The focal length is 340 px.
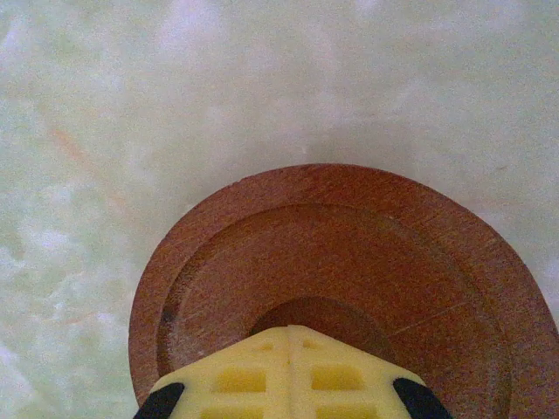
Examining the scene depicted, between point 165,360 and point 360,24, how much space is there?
10.6 cm

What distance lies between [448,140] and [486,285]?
3.5cm

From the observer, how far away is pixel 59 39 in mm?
102

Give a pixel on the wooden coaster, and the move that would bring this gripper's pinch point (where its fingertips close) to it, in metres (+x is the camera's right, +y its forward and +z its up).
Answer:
(349, 253), offset (0.014, -0.012, 0.026)

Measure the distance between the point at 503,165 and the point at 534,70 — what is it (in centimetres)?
2.2

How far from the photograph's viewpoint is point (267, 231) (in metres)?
0.09

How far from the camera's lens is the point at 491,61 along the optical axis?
0.261 ft

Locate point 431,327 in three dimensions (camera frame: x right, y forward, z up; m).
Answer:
(0.035, 0.079, -0.028)

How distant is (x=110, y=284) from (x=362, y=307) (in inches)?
3.12

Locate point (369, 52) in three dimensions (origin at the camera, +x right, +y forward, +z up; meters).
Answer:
(0.022, 0.085, 0.039)

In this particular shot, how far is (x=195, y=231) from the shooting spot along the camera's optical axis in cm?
9.0

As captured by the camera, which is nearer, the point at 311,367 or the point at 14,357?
the point at 311,367

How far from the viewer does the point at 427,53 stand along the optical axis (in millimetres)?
82

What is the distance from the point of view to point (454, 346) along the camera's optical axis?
0.08m

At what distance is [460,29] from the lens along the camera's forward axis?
0.08 meters

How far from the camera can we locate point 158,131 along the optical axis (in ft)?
0.32

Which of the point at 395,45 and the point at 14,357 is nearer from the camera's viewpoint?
the point at 395,45

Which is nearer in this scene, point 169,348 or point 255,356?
point 255,356
